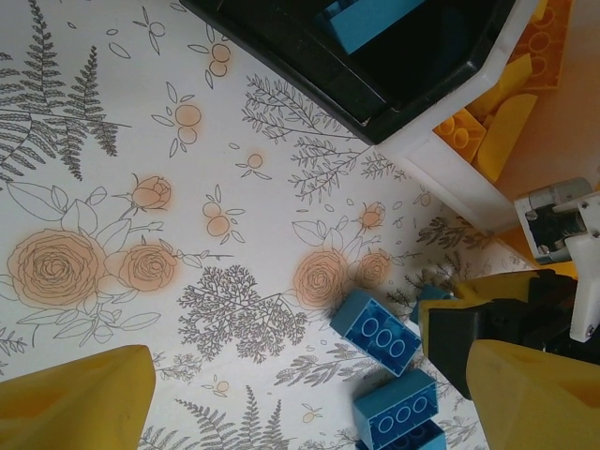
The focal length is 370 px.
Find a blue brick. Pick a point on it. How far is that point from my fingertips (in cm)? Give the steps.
Where the fingertips would meet: pixel (310, 359), depth ~ 9.4 cm
Blue brick: pixel (363, 322), depth ~ 23.6 cm
Ahead = object depth - fingertip depth = 23.6 - 9.4 = 14.2 cm
Right of the fingertips ~ 3.7 cm
Down from the fingertips ~ 2.9 cm
Total distance = sqrt(ahead**2 + right**2 + down**2) = sqrt(14.2**2 + 3.7**2 + 2.9**2) = 15.0 cm
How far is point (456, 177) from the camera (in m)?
0.223
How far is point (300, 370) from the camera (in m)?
0.250
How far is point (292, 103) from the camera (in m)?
0.212
